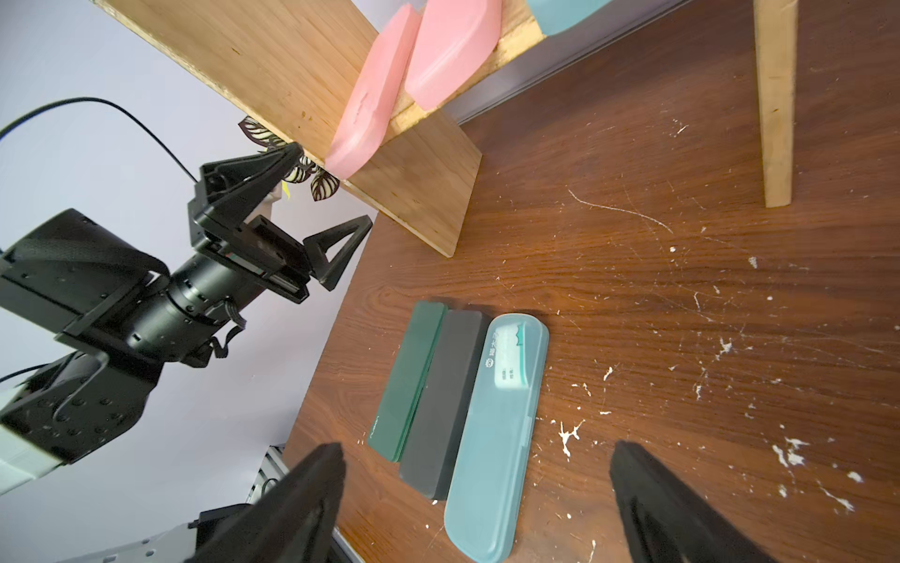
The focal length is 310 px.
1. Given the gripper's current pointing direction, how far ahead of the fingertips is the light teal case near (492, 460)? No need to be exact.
0.14m.
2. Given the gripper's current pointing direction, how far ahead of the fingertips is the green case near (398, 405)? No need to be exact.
0.25m.
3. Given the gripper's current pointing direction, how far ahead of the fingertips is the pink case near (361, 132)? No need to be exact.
0.24m.
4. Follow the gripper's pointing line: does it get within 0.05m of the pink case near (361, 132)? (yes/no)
No.
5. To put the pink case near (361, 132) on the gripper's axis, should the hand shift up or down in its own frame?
Up.
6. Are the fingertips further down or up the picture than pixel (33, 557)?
Up.
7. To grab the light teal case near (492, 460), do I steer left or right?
Right.
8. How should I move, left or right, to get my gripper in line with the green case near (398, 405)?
Left.
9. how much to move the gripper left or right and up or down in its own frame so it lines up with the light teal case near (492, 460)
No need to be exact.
Right by 0.02m; down by 0.20m.
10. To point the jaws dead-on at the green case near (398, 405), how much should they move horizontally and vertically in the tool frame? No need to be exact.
Left by 0.09m; down by 0.24m.
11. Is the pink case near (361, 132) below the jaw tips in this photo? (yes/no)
No.
